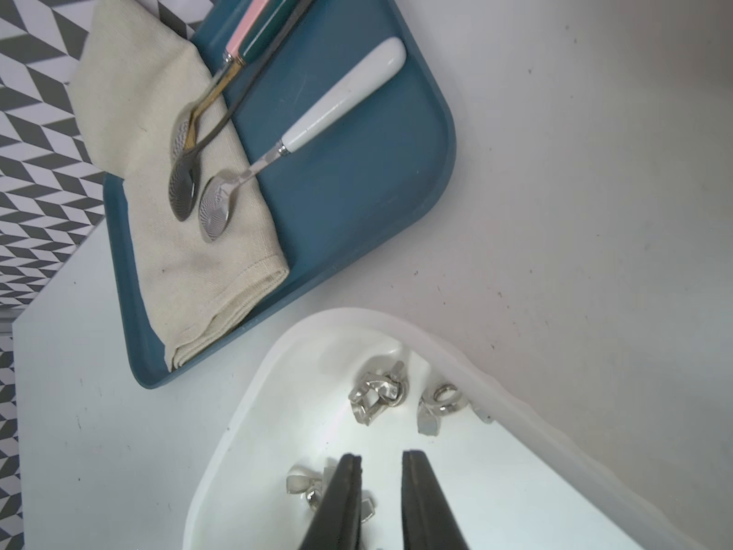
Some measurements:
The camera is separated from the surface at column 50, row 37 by 0.216 m.
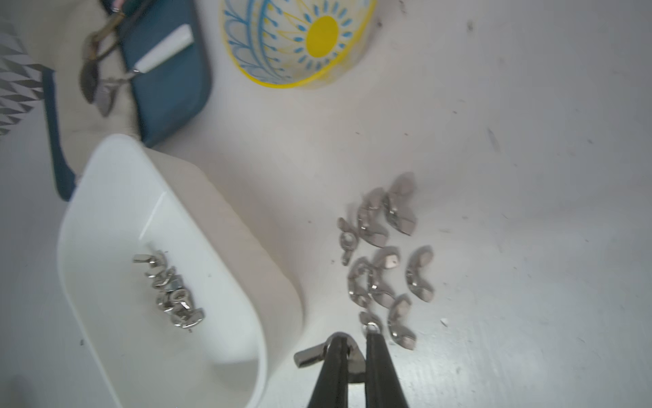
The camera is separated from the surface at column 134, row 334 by 0.224 m.
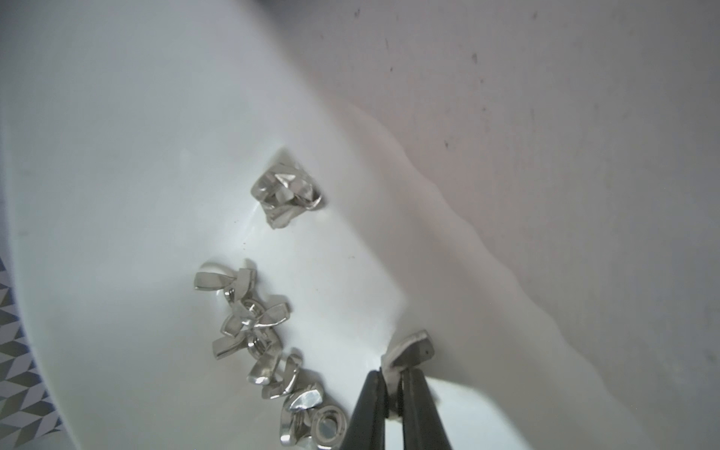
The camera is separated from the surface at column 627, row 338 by 0.071 m.
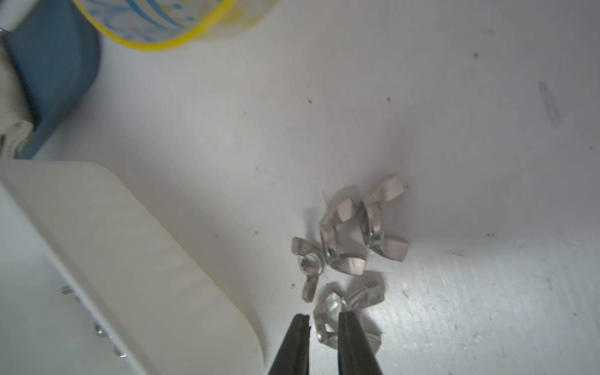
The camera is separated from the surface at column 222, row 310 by 0.148 m.
